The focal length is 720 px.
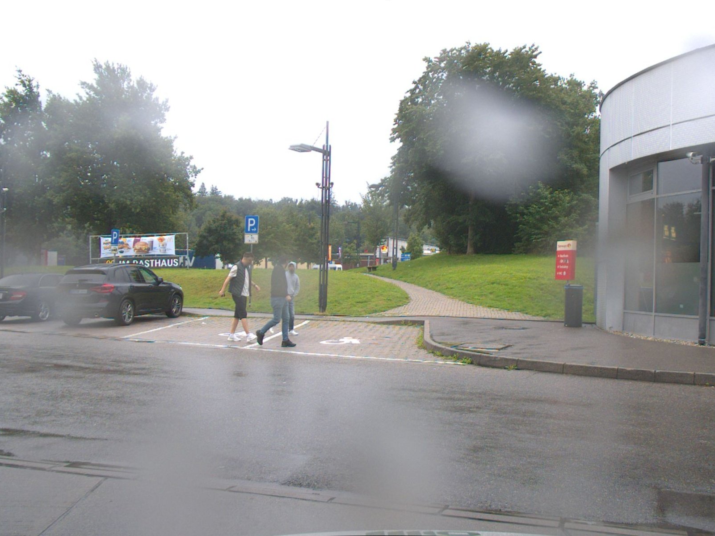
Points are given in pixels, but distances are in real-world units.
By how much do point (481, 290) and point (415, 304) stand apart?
15.6ft

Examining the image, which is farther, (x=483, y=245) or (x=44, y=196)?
(x=44, y=196)

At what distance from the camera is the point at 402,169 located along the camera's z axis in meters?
44.4

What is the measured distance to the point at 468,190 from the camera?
152 ft

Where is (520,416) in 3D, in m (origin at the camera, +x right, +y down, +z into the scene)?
(1.74, 1.51, 7.68)

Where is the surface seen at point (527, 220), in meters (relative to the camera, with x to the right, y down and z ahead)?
(9.86, -2.63, 41.48)

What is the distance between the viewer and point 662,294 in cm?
1509

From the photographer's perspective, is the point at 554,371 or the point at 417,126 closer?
the point at 554,371

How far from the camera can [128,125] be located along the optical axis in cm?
5056

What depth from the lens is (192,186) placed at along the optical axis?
55180 mm

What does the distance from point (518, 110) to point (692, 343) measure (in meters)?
28.9

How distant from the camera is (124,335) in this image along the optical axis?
17.7 metres

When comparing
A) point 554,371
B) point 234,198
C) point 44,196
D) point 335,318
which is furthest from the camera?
point 44,196

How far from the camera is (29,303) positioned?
2131cm

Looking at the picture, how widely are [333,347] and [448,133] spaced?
95.9 ft

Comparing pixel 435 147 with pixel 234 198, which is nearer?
pixel 234 198

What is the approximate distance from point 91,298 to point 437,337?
1018 centimetres

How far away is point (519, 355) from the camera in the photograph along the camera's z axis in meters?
11.7

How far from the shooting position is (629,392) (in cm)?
898

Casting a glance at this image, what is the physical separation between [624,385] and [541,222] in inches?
1260

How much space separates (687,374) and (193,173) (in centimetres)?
4886

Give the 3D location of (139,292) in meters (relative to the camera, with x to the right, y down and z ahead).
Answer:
(-6.27, 0.68, 20.99)

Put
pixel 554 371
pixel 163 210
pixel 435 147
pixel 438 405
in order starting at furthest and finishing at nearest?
pixel 163 210, pixel 435 147, pixel 554 371, pixel 438 405
